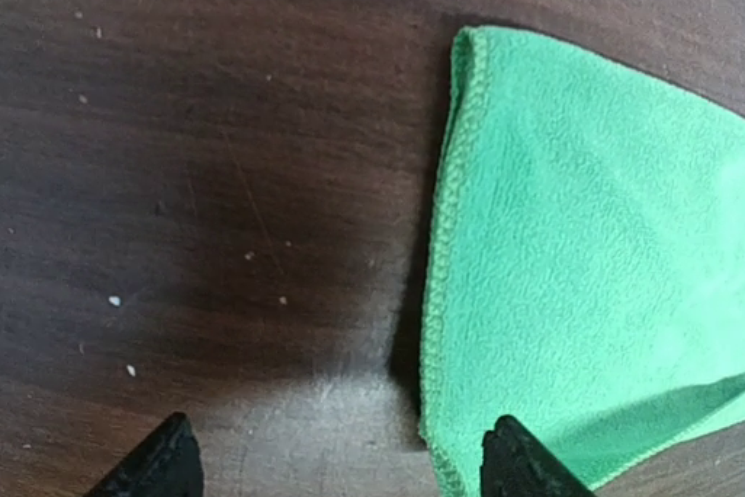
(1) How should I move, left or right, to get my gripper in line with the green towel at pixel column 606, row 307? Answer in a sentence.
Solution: I'm going with right.
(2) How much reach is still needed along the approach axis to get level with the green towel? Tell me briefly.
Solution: Roughly 60 mm ahead of the tips.
